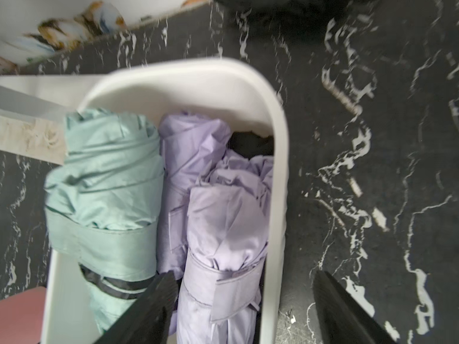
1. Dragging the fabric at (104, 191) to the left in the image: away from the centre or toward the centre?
Away from the centre.
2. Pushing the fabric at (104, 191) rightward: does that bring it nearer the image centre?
Yes.
